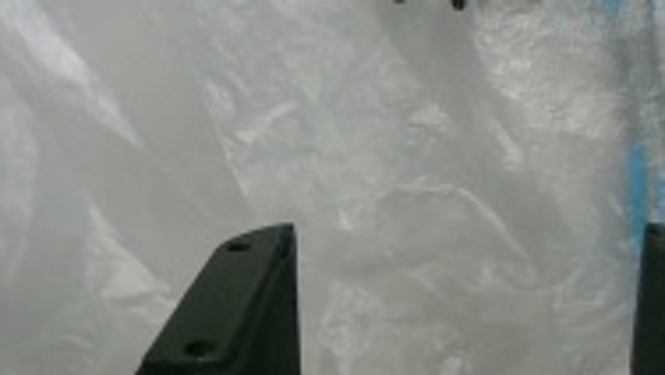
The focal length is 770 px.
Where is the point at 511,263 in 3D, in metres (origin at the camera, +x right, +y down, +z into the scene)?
(0.036, 0.015, 0.152)

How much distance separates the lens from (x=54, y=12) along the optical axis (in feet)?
0.623

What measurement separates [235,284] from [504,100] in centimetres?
9.9

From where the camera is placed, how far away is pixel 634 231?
151 millimetres

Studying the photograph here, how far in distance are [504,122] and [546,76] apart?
1.5 centimetres

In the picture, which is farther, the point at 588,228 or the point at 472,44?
the point at 472,44

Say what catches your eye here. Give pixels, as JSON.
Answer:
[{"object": "film", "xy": [461, 337]}]

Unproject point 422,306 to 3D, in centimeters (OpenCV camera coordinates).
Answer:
(1.8, 2.4, 15.1)

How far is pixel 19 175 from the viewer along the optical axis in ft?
0.572

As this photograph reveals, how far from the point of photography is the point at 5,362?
15.8 centimetres

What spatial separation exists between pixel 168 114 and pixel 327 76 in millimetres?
36

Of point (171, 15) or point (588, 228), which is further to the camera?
point (171, 15)

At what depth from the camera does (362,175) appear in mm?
164

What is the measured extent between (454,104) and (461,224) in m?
0.028

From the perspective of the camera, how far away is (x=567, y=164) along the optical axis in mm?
159

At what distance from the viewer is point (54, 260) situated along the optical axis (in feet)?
0.543

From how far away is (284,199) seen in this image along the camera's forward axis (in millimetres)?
164
